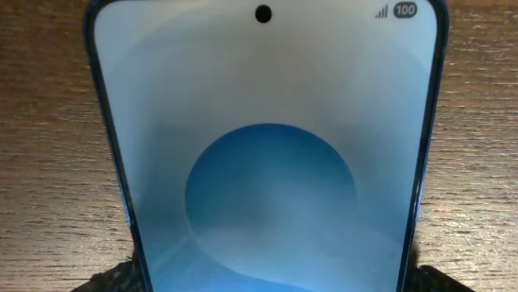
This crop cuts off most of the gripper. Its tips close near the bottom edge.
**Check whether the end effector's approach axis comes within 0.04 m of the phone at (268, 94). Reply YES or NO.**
NO.

